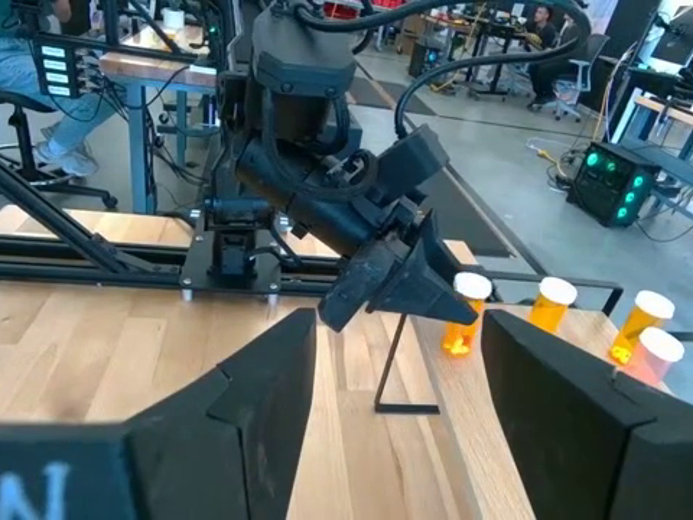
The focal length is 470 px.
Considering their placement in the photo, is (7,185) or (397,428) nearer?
(397,428)

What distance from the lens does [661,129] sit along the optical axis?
11.381 feet

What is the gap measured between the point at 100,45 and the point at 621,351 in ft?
6.854

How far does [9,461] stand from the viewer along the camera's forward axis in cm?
3.6

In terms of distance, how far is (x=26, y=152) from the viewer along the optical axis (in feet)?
7.365

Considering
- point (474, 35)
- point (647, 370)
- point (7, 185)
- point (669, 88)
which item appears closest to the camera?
point (647, 370)

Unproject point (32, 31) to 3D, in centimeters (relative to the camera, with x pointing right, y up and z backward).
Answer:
(-118.4, 86.4, -175.4)

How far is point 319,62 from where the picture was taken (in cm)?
27.5

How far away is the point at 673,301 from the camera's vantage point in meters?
2.574

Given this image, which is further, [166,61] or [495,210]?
[495,210]

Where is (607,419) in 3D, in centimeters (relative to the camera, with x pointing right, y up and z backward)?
(3.5, -2.1, -6.1)

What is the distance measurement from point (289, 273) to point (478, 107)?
18.732 feet

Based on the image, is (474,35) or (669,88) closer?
(669,88)

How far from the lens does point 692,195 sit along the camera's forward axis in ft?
11.213

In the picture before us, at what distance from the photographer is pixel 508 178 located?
4016 millimetres

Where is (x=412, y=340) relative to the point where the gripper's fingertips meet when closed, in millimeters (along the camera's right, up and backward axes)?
(72, -86, -493)

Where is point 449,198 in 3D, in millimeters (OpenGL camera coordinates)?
(757, 450, -3385)

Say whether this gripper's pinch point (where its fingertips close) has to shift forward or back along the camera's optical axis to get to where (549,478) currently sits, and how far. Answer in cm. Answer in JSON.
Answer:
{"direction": "back", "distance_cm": 3.2}

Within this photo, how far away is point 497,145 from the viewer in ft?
15.865

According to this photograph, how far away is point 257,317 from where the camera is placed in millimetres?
595

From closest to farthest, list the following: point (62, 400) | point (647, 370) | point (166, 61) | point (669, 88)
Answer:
point (647, 370), point (62, 400), point (166, 61), point (669, 88)

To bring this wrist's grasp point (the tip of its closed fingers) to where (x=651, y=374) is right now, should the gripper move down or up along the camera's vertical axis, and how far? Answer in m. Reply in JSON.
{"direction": "down", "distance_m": 0.063}

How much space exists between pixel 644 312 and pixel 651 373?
0.055 metres

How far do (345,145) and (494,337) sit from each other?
0.254 m

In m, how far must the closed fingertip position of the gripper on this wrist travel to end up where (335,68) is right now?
0.213

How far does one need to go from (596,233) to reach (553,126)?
2678 millimetres

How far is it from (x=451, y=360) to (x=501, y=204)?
10.916 feet
